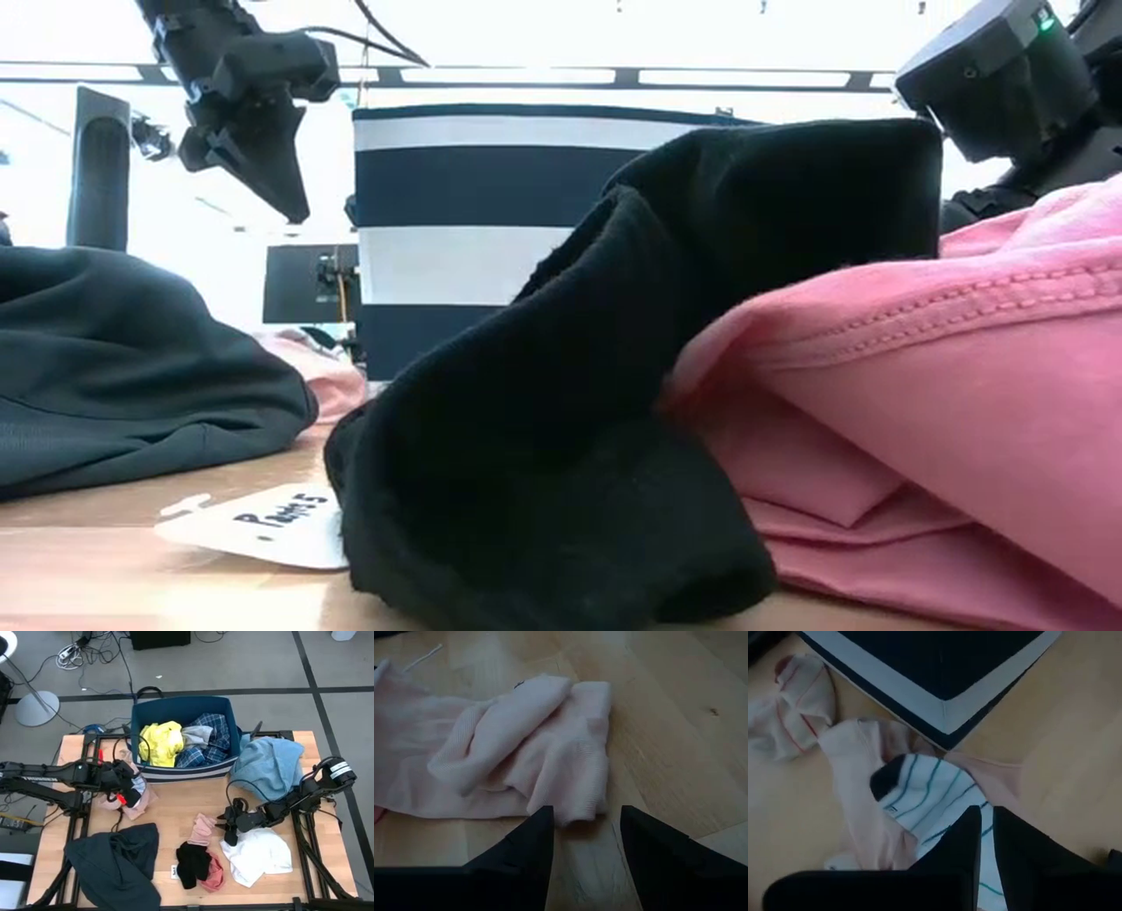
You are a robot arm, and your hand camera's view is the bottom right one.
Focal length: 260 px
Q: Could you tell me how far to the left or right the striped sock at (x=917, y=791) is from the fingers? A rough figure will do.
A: That's 5cm left.
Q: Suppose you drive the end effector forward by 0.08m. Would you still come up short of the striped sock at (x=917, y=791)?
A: Yes
